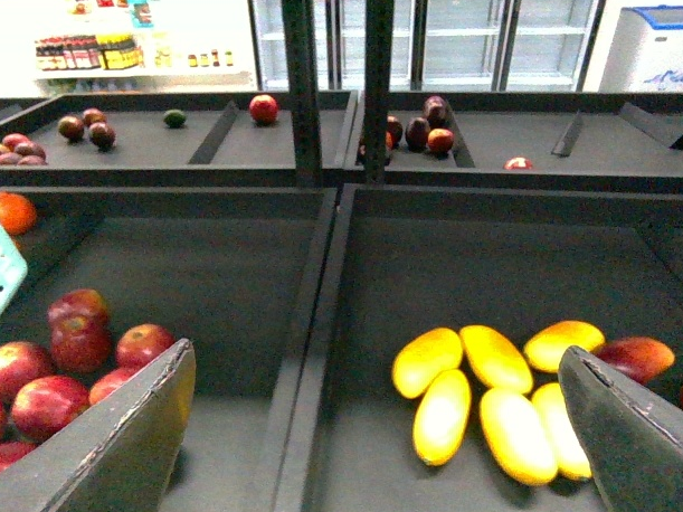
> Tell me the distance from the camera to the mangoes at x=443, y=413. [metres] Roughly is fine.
0.50
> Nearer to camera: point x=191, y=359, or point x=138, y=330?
point x=191, y=359
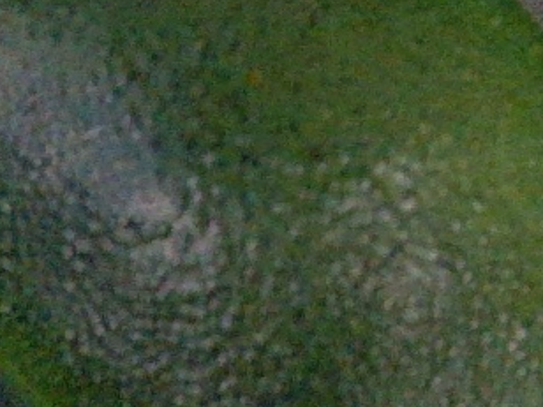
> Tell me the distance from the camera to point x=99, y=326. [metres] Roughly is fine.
0.06
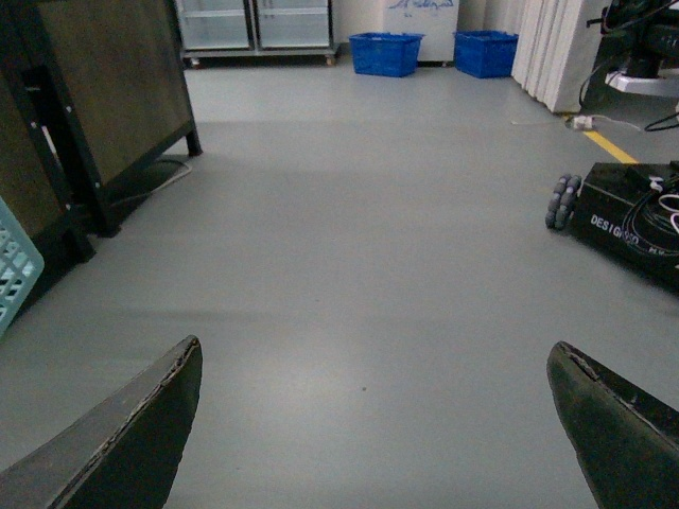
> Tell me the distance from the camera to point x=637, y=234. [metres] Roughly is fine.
0.96
